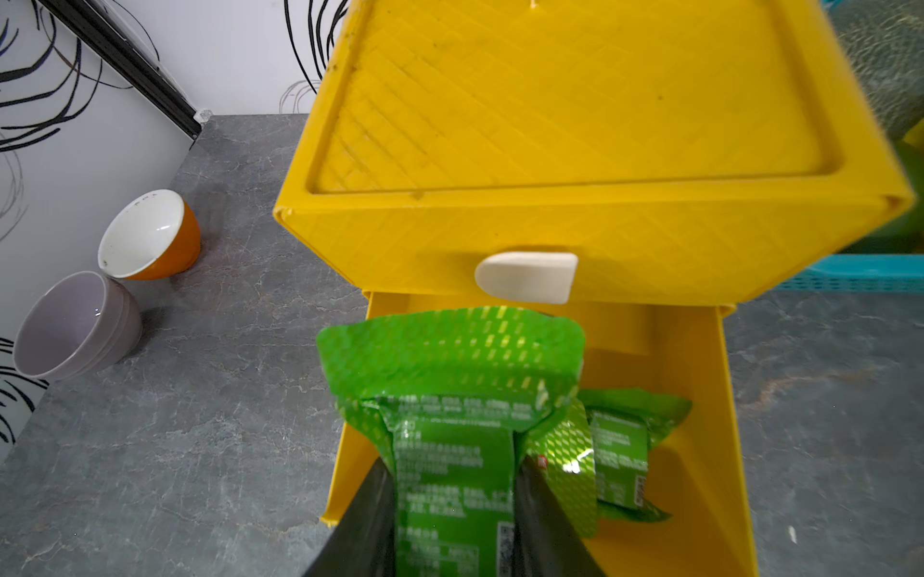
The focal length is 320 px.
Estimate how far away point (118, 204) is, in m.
0.510
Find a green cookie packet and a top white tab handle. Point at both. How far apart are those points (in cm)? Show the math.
Green cookie packet: pixel (444, 381), depth ≈ 7.7 cm
Top white tab handle: pixel (521, 277), depth ≈ 12.5 cm
Difference across the image ≈ 3.8 cm
Depth difference = 12.5 − 7.7 = 4.8 cm
Total distance = √(difference across the image² + depth difference²) = √(3.8² + 4.8²) = 6.1 cm
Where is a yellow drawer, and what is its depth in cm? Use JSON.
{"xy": [640, 361], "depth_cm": 20.6}
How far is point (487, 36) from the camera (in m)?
0.135
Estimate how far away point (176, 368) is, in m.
0.377
